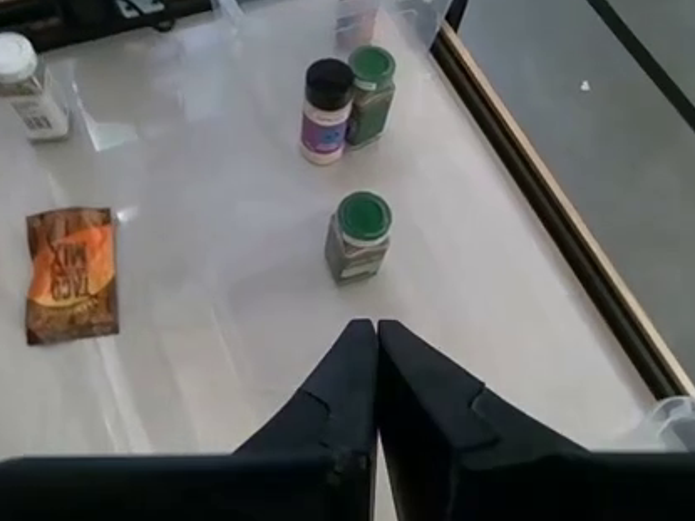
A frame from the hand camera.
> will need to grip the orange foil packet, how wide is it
About 7.1 centimetres
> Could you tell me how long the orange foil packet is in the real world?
About 12.4 centimetres
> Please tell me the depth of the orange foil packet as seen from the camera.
About 51.3 centimetres
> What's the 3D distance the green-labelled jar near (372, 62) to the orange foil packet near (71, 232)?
About 32.6 centimetres
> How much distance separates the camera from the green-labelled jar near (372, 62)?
About 51.1 centimetres
